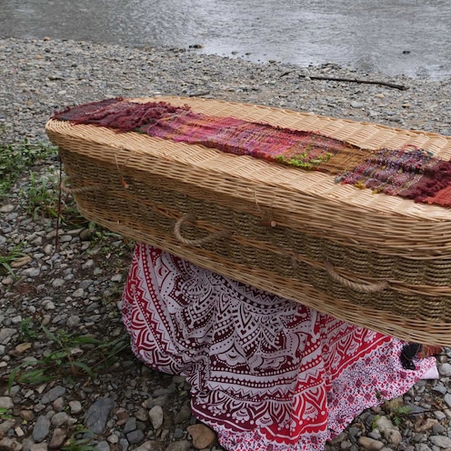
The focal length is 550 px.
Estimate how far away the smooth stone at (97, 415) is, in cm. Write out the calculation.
Opposite edges: (110, 397), (93, 433)
True size ≈ 14.7 cm
Apparent size = sqrt((110 - 93)^2 + (433 - 397)^2) = 40 px
Depth = focal length * true size / apparent size = 550 * 14.7 / 40 = 202.1 cm
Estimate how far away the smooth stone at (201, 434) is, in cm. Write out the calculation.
Opposite edges: (189, 436), (215, 436)
True size ≈ 9.4 cm
Apparent size = 215 - 189 = 26 px
Depth = focal length * true size / apparent size = 550 * 9.4 / 26 = 198.8 cm
